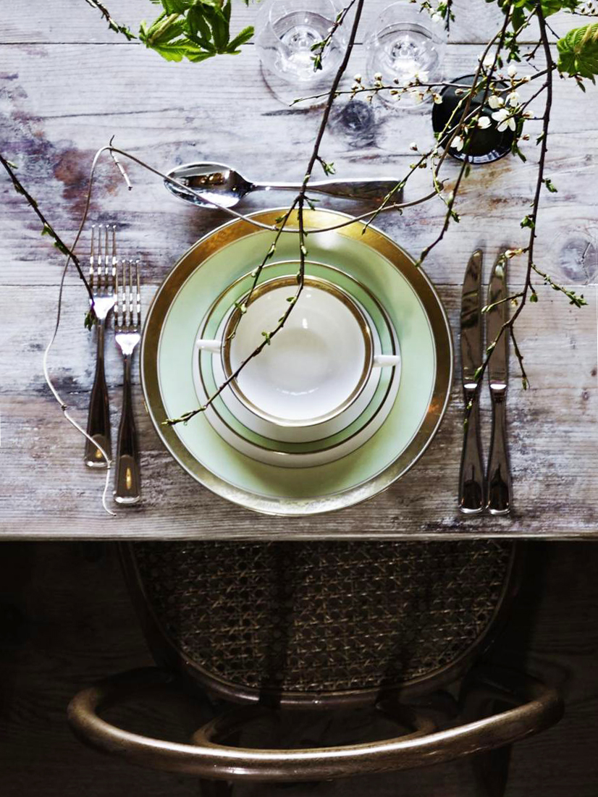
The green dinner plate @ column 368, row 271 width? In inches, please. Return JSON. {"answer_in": 10.5}
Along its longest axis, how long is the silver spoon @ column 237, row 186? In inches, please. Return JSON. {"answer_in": 8.2}
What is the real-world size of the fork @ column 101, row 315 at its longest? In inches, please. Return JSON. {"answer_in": 8.3}
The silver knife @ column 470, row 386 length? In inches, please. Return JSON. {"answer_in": 9.1}
